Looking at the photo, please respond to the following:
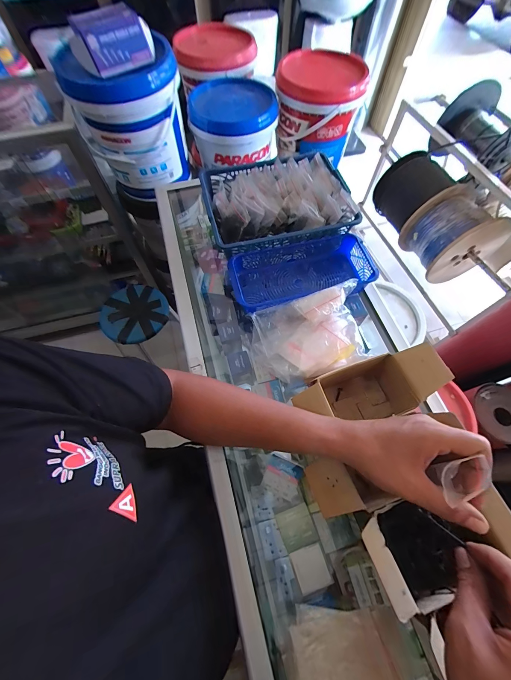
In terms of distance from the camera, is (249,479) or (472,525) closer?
(472,525)

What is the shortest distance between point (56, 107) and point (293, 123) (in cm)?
190.4

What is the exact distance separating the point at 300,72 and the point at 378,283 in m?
0.784

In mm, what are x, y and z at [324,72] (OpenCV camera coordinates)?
(263, -1022, 1036)

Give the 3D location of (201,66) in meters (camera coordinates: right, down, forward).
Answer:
(-0.200, -1.022, 1.012)

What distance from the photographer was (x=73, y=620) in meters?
0.164

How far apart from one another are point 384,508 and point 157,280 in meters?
1.547

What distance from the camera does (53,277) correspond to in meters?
1.480

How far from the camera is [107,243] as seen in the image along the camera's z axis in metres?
1.304

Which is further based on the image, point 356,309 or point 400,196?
point 400,196

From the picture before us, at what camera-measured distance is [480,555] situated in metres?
0.242

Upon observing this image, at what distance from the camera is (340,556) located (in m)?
0.466

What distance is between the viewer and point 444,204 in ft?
3.882

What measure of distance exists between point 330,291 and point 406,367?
17.0cm

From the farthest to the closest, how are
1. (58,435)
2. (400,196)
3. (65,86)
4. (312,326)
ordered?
1. (400,196)
2. (65,86)
3. (312,326)
4. (58,435)

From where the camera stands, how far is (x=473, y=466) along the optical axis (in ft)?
0.815

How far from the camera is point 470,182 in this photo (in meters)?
1.225

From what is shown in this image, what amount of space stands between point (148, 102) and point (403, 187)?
120.9cm

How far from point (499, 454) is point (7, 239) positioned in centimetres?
228.6

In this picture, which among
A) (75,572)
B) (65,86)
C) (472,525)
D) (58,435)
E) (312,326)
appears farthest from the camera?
(65,86)

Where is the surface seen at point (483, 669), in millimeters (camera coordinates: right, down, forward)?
(161, 233, 191)

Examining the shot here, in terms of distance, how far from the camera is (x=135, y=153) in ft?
2.593
